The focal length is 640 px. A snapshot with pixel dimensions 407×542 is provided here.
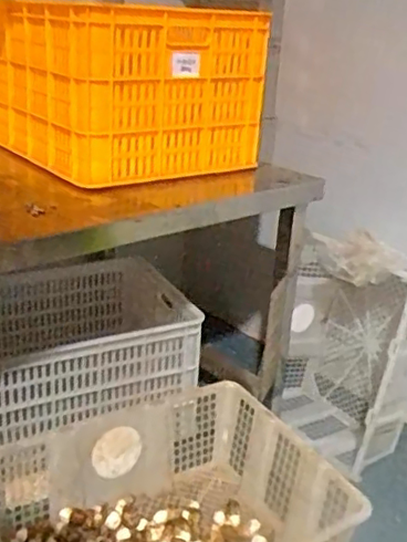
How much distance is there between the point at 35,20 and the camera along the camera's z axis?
1.080 meters

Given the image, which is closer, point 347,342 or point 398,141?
point 398,141

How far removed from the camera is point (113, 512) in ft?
3.277

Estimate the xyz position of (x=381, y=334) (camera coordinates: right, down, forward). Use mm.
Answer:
(421, 150, 1541)

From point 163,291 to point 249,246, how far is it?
39.3 cm

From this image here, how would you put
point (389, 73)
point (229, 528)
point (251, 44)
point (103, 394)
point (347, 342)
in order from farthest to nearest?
1. point (347, 342)
2. point (389, 73)
3. point (103, 394)
4. point (251, 44)
5. point (229, 528)

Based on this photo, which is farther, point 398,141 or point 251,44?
point 398,141

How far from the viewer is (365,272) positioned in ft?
4.323

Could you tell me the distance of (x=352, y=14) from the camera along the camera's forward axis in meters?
1.486

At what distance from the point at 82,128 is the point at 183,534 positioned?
2.121ft

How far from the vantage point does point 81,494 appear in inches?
40.39

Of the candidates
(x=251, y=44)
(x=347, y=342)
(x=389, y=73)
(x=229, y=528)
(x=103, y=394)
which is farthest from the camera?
(x=347, y=342)

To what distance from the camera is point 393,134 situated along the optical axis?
4.961 ft

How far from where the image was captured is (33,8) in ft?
3.504

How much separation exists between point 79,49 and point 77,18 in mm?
48

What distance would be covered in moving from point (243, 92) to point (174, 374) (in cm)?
61.1

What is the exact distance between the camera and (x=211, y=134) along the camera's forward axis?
115.9 cm

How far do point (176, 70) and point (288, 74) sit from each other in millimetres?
610

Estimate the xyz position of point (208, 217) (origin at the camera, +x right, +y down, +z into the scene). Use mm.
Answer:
(8, -89, 1056)

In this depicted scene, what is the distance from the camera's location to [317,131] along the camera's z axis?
1.603 meters

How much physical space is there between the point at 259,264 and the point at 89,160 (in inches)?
35.01

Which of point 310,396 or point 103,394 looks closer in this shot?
point 103,394

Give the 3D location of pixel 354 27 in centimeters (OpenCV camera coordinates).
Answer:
(36.0, -58.1, 149.9)
